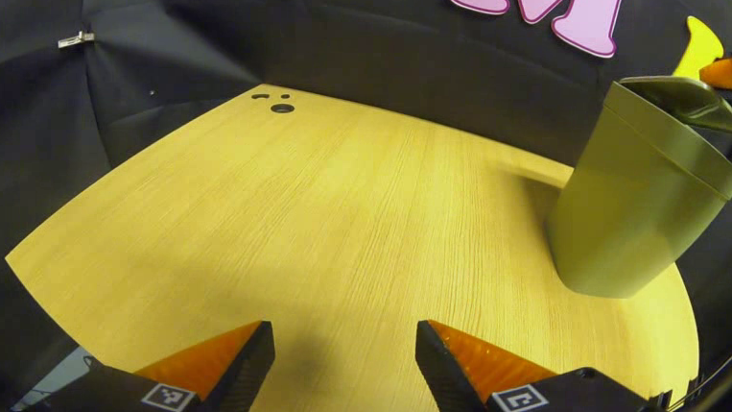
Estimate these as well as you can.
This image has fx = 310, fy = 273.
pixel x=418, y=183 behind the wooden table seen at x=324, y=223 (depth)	10.8 centimeters
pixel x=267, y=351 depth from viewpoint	13.7 centimeters
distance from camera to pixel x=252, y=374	11.0 centimeters
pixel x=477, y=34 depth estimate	47.9 centimeters
